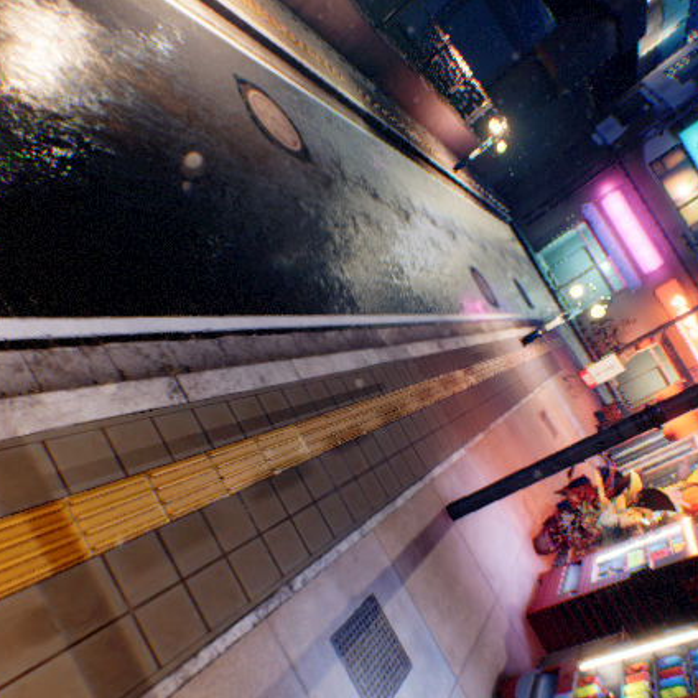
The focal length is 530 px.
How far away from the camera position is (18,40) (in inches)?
200

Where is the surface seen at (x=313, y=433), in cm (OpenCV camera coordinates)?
(-30, 78, 469)

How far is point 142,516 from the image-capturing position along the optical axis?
10.00 ft

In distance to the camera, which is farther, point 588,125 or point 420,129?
point 588,125

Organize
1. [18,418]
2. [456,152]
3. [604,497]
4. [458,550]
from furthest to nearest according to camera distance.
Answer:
[456,152]
[604,497]
[458,550]
[18,418]

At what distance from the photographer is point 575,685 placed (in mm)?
4059

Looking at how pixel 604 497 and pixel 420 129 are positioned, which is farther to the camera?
pixel 420 129

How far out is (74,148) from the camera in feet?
15.8

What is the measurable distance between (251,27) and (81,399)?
875 centimetres

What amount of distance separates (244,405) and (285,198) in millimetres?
4170

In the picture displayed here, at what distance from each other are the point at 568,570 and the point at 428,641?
295 centimetres

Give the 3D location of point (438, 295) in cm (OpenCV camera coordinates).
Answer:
(189, -105, 1091)

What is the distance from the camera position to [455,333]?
10.4 meters

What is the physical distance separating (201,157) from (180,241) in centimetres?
167

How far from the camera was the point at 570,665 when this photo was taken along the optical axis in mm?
4224

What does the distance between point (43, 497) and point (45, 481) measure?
91 mm

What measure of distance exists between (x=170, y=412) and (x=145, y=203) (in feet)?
7.71

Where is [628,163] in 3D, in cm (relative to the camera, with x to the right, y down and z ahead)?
(1428, -929, 2676)

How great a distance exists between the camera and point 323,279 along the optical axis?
7.12m

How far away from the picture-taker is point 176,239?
5.18 metres

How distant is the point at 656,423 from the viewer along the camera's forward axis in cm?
466

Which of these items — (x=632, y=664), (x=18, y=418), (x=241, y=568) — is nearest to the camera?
(x=18, y=418)

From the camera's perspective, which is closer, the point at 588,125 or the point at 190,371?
the point at 190,371
